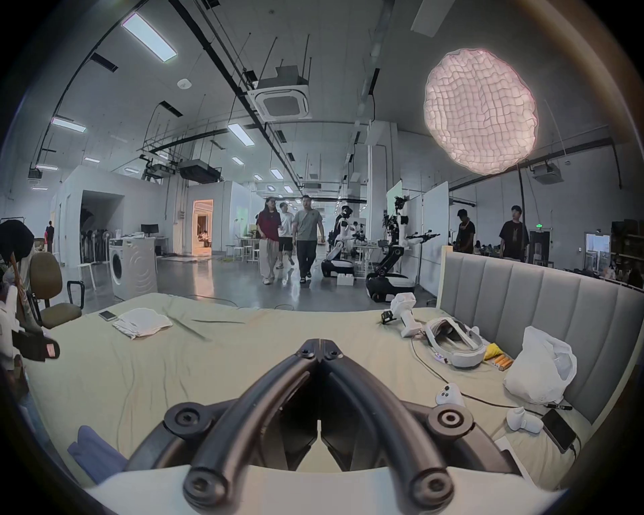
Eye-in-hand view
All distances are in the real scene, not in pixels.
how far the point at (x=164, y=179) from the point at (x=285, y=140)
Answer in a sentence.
distance from the point at (x=164, y=179) to the point at (x=285, y=140) is roughly 494.1 centimeters
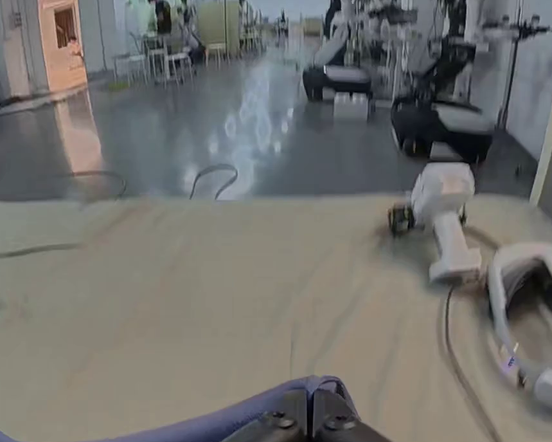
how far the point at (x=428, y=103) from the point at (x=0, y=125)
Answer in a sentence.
distance from the point at (x=428, y=103) to the point at (x=0, y=125) is roughly 541.9 centimeters
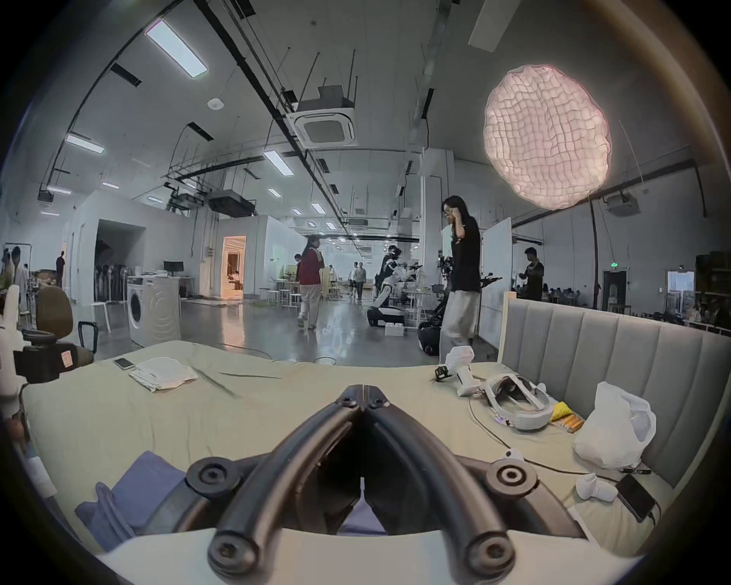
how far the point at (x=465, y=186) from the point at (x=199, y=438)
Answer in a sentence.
distance from the point at (x=465, y=186) to the point at (x=199, y=438) is roughly 750.4 centimeters
